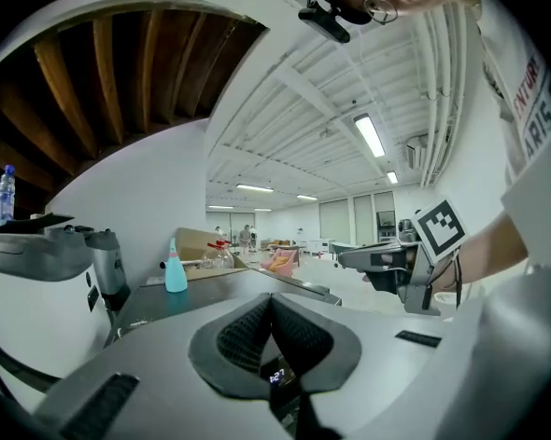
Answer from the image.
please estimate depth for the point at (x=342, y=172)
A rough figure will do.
371 cm
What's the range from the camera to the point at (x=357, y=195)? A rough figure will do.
460 cm
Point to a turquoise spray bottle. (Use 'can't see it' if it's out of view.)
(x=175, y=270)
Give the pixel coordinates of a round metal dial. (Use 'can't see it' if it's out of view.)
can't see it
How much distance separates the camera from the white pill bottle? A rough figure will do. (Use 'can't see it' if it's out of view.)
can't see it
